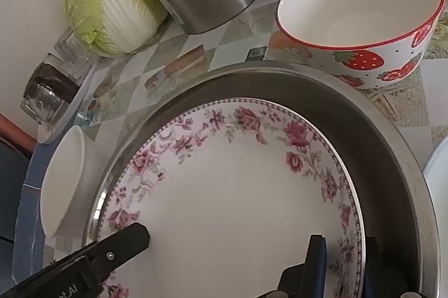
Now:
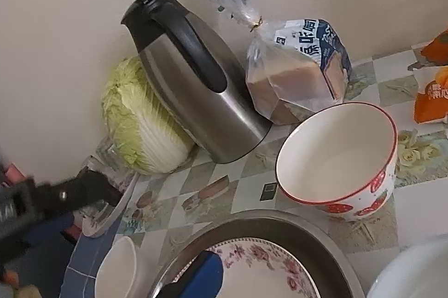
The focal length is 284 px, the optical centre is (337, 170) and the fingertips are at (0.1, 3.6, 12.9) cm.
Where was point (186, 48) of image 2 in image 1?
out of view
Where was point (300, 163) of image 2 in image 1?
[312, 8]
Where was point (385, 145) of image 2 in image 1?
out of view
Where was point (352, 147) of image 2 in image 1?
[377, 2]
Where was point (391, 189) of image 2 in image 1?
[422, 56]
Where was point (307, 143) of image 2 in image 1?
out of view
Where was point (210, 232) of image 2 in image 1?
[182, 96]
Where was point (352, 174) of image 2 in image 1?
[384, 26]
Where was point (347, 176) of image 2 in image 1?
[377, 28]
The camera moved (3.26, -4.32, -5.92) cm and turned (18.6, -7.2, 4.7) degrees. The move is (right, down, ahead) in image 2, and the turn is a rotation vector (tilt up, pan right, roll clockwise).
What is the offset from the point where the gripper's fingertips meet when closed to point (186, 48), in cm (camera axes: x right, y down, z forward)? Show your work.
In image 1: out of view, so can't triangulate
Depth by eye ≈ 25.2 cm
Right of the camera ≈ -16.2 cm
Down from the camera ≈ -13.1 cm
Offset = (right, down, depth) - fingertips = (-16.2, -13.1, 25.2) - (0.1, 3.6, 12.9) = (-16.3, -16.7, 12.3) cm
Would the fingertips close on that exact spot? no
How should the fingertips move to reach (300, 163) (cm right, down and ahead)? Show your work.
In image 1: (312, 8)
Lens distortion: too large to triangulate
Depth by eye ≈ 28.3 cm
Right of the camera = (x - centre x) * depth / focal length = (300 - 337) * 28.3 / 284 = -3.7 cm
Down from the camera = (y - centre y) * depth / focal length = (163 - 170) * 28.3 / 284 = -0.7 cm
Offset = (right, down, depth) - fingertips = (-3.7, -0.7, 28.3) - (0.1, 3.6, 12.9) = (-3.8, -4.3, 15.4) cm
Would the fingertips close on that exact spot? no
